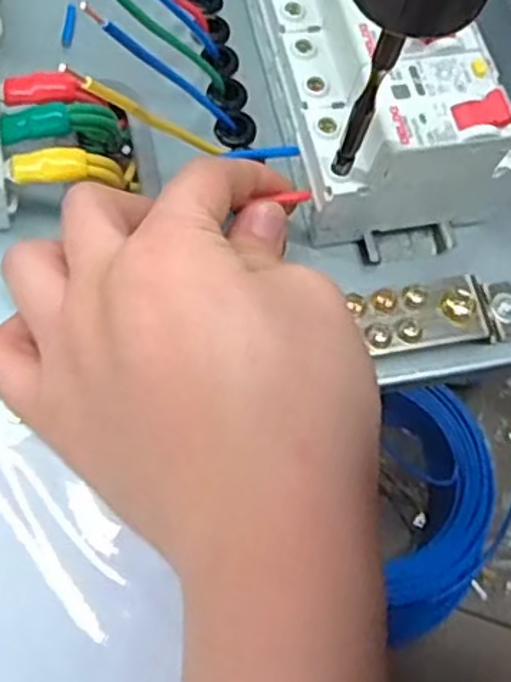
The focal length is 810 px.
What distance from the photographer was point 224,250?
23.2 centimetres

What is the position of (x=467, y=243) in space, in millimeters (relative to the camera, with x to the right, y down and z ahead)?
(83, -40, 323)

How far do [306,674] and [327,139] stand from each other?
0.17 meters

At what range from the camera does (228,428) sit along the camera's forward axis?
8.12 inches

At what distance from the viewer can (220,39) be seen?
343 mm

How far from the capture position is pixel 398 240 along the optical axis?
1.053ft

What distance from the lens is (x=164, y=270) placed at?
22.4 cm

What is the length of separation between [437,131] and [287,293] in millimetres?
81

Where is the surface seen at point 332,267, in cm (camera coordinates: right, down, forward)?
(2.9, -2.9, 31.6)

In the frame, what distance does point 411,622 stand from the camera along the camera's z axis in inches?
26.81

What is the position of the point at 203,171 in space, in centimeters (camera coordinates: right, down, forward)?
(-1.7, -5.5, 25.6)

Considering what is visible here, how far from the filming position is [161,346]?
220 millimetres

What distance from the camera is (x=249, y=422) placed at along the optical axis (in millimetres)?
205

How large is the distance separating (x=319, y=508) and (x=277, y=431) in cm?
2.0

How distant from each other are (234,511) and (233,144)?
0.18 m

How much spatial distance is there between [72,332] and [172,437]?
0.05 metres

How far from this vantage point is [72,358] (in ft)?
0.81
